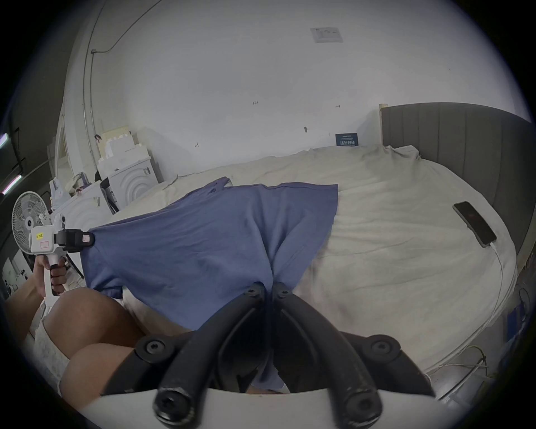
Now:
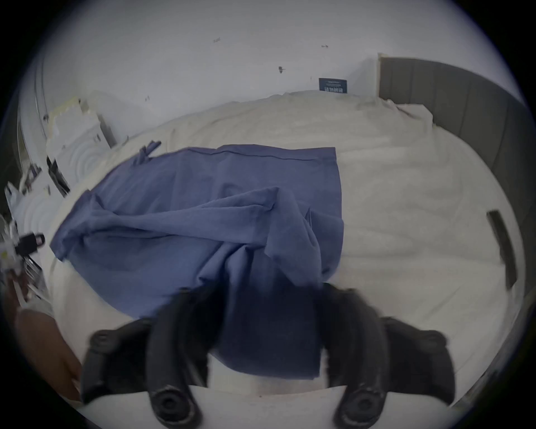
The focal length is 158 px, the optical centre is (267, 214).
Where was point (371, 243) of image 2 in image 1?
[356, 223]
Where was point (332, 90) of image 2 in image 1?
[346, 143]
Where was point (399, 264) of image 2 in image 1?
[369, 229]
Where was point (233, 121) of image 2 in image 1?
[279, 174]
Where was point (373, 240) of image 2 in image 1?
[357, 222]
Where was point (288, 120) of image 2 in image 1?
[315, 173]
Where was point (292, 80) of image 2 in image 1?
[315, 137]
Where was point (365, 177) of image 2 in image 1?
[356, 200]
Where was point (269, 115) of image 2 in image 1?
[302, 170]
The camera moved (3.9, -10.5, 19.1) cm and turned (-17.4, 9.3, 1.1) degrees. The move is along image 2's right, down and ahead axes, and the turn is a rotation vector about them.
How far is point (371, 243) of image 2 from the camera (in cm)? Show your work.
In image 1: (356, 223)
Lens distortion: too large to triangulate
Depth ≈ 12.2 cm
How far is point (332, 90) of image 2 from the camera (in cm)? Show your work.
In image 1: (346, 143)
Lens distortion: too large to triangulate
Depth ≈ 71.9 cm
